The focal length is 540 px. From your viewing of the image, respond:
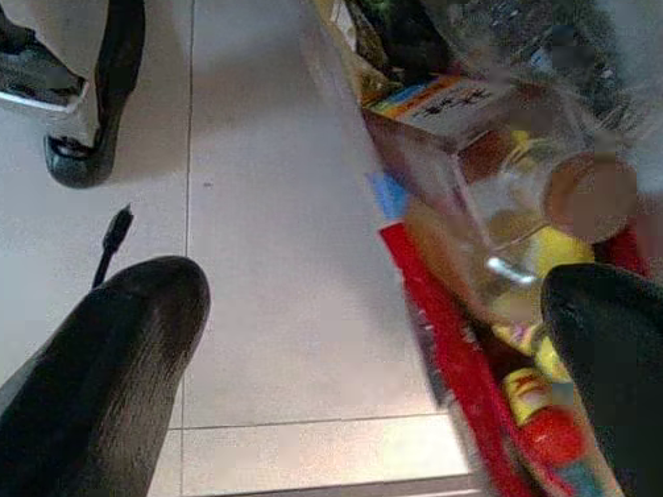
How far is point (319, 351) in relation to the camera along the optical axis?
69.7 centimetres

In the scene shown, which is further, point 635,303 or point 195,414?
point 195,414

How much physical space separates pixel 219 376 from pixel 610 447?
64.3cm

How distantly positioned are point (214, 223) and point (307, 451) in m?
0.362

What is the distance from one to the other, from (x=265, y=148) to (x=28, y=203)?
266mm

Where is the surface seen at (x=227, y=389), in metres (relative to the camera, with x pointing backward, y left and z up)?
(-0.696, 0.136, -0.184)

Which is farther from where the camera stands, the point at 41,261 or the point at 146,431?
the point at 41,261

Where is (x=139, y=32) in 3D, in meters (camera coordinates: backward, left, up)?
(-0.514, 0.192, 0.215)

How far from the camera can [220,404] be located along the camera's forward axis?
70.6 cm

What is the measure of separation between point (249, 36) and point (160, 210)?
0.704 feet

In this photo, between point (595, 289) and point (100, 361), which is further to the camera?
point (595, 289)

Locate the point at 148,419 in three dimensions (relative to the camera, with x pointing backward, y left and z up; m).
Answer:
(-0.072, 0.025, -0.023)

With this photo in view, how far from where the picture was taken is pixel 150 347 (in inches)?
2.85

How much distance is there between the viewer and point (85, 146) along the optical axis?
1.638 ft

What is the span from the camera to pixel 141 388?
69mm

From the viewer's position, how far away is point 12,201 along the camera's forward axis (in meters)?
0.557

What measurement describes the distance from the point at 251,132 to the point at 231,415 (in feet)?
1.242

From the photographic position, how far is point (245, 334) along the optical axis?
66.3cm

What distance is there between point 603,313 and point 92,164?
1.738 ft

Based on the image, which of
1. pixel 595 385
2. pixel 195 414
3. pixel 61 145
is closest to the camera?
pixel 595 385

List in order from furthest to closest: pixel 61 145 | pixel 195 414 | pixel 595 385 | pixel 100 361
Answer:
1. pixel 195 414
2. pixel 61 145
3. pixel 595 385
4. pixel 100 361

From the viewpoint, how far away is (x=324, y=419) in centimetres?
74.8

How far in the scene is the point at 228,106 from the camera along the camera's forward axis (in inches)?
22.52
